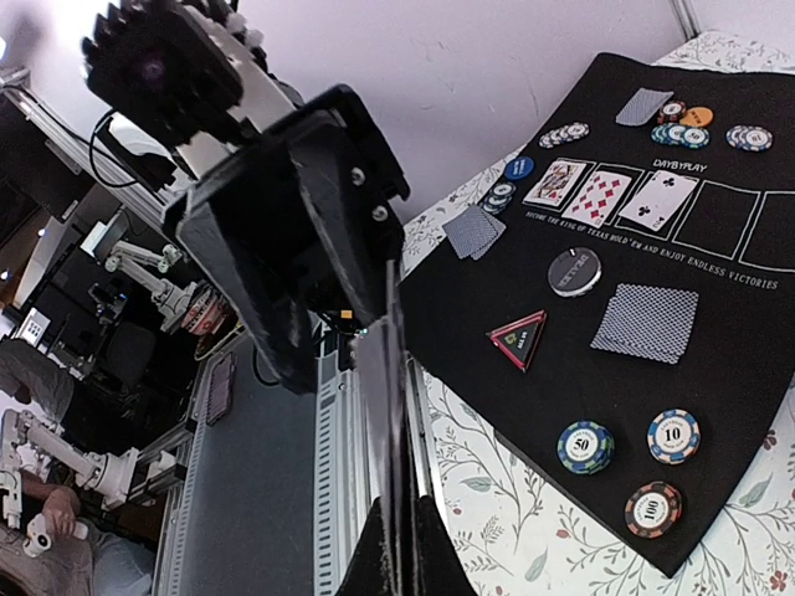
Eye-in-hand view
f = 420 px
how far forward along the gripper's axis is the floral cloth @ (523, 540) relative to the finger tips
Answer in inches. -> Approx. 4.7 in.
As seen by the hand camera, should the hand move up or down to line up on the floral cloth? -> Down from the camera's view.
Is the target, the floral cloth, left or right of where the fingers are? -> My answer: right.
